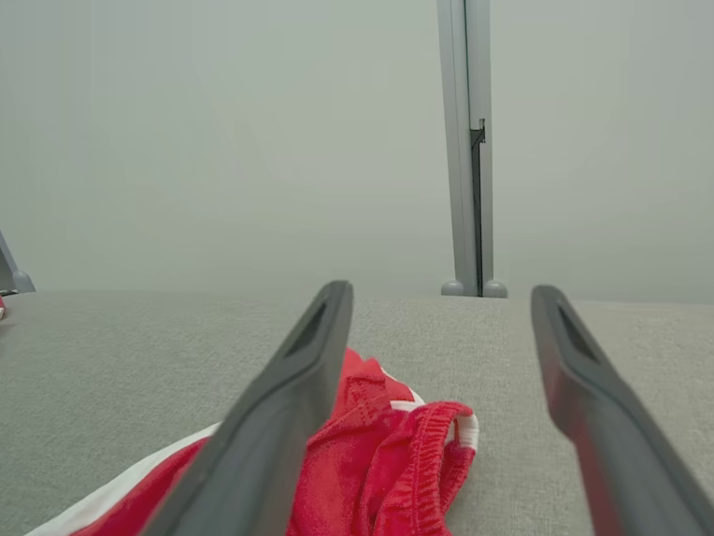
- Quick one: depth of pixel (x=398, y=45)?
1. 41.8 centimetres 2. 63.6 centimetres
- 2. 63.6 centimetres
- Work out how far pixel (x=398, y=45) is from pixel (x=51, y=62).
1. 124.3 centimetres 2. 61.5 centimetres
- 2. 61.5 centimetres
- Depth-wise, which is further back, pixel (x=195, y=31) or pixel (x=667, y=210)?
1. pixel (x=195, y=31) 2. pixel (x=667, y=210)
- 1. pixel (x=195, y=31)
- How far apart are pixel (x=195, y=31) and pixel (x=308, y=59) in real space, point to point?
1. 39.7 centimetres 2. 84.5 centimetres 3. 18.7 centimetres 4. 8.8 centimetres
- 3. 18.7 centimetres
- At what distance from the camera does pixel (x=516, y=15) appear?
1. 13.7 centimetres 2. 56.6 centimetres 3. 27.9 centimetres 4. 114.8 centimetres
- 2. 56.6 centimetres
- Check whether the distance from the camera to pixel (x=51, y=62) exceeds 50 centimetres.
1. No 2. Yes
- 2. Yes
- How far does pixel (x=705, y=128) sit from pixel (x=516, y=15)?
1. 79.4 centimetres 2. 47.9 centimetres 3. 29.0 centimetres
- 3. 29.0 centimetres
